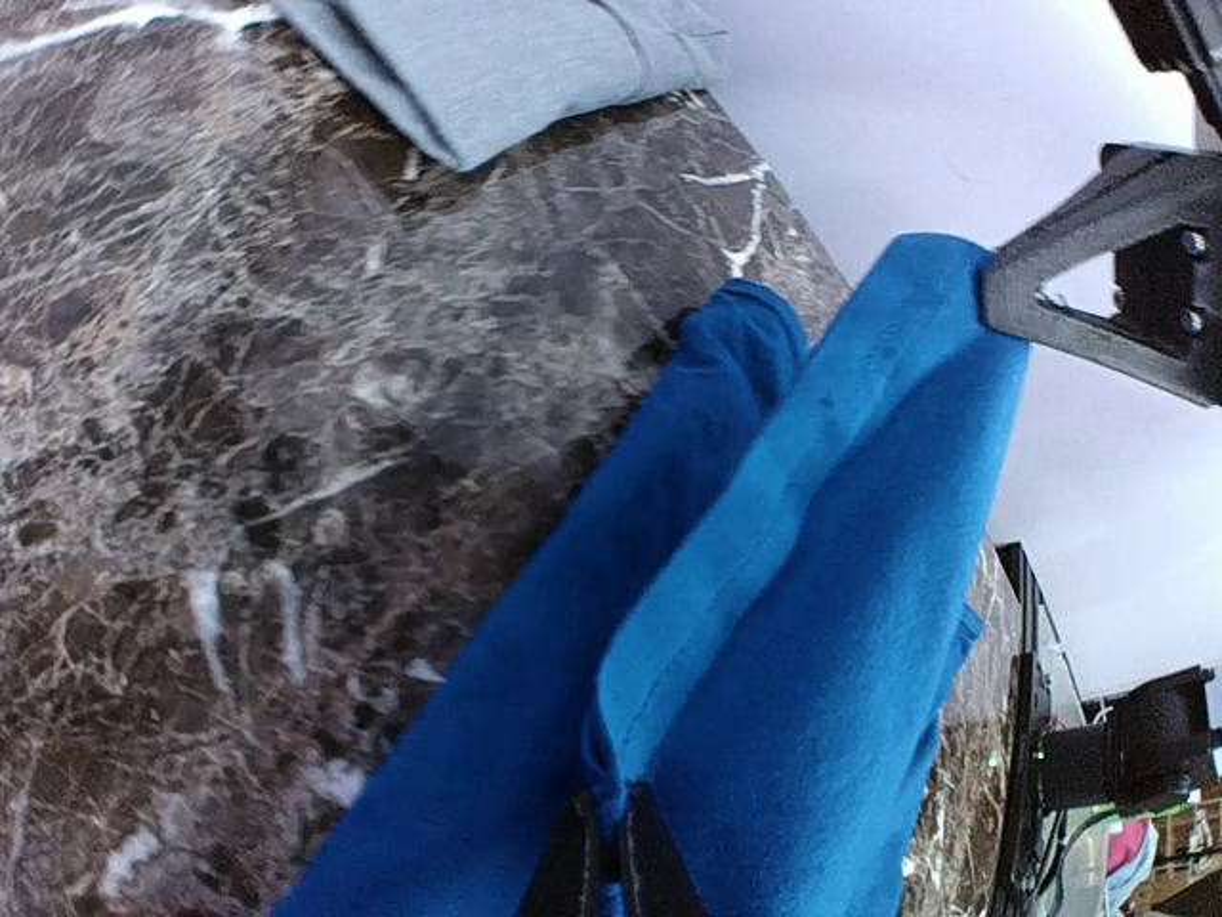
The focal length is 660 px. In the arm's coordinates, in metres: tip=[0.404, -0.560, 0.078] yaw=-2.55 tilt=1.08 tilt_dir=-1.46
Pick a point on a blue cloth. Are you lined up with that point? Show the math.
Blue cloth: at (766, 593)
Where the gripper would land if lowered vertically: (502, 800)
Gap right in the image ≈ 0.033 m
Gap up in the image ≈ 0.038 m
Image right, in the arm's axes = (cos(yaw), sin(yaw)) = (cos(-2.55), sin(-2.55)) = (-0.830, -0.558)
Image up, in the arm's axes = (-sin(yaw), cos(yaw)) = (0.558, -0.830)
Move = gap right × image right + gap up × image up = 0.033 × (-0.830, -0.558) + 0.038 × (0.558, -0.830) = (-0.006, -0.050) m
Goal = tip + move = (0.404, -0.560) + (-0.006, -0.050) = (0.398, -0.610) m
Distance to move = √((-0.006)² + (-0.050)²) = 0.050 m
Lined up (within 0.02 m)? 0.050 ≥ 0.02, so no
